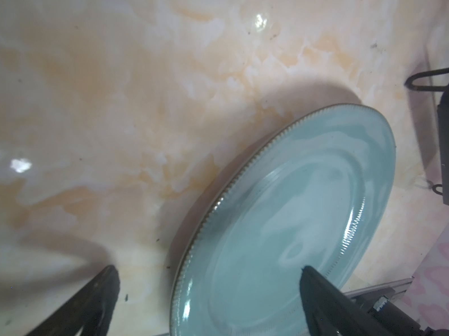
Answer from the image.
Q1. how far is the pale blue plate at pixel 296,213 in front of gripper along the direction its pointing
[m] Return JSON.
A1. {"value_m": 0.055}

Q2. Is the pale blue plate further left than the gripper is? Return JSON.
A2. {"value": false}

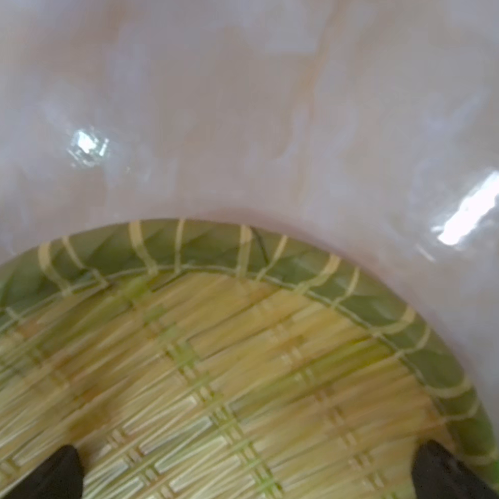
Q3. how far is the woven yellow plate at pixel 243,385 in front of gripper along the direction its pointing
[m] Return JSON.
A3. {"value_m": 0.008}

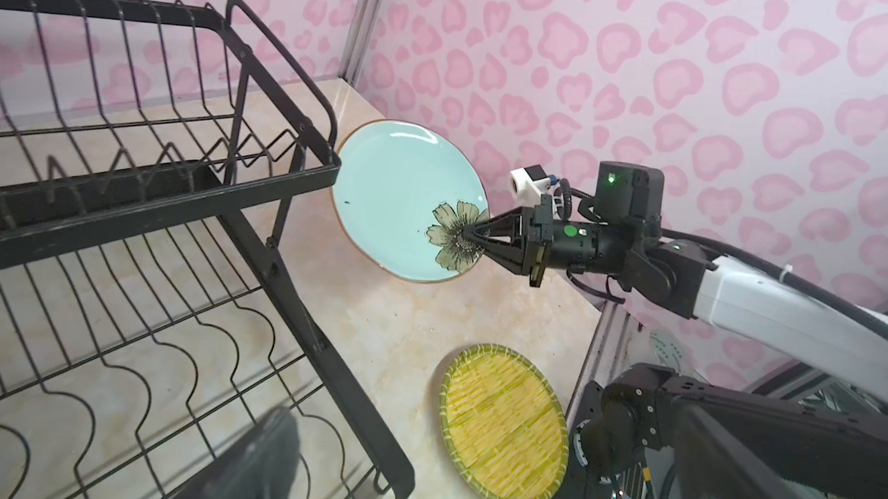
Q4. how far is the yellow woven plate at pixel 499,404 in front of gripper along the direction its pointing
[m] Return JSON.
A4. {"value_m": 0.280}

